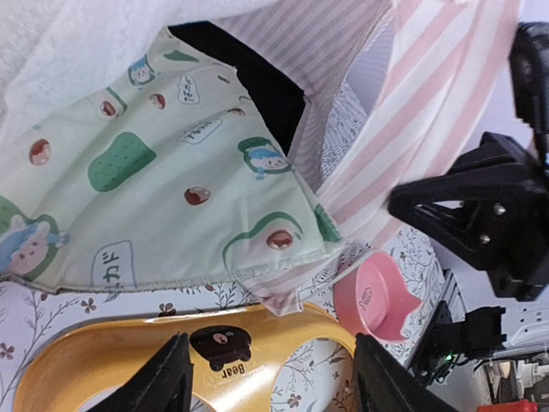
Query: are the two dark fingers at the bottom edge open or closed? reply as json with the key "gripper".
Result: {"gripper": "open"}
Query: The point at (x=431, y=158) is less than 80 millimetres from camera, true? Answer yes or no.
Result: no
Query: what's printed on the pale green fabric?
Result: it has cartoon avocado characters, brown pits, green shapes and some japanese-style lettering on it.
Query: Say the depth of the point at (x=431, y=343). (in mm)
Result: 439
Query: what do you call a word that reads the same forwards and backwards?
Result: it's called a palindrome.
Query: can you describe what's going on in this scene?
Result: a pale printed cloth and some striped pink and white fabric are bunched up over a surface with a small floral print. below them is a yellowish-tan piece with a dark label, and a pink container sits to the right. black robot parts show at the right side, and two dark gripper fingers poke in from the bottom.
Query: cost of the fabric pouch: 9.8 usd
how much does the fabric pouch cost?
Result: the fabric pouch costs 9.8 usd.
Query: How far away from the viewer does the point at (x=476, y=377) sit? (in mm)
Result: 555
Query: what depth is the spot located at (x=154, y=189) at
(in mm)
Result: 159
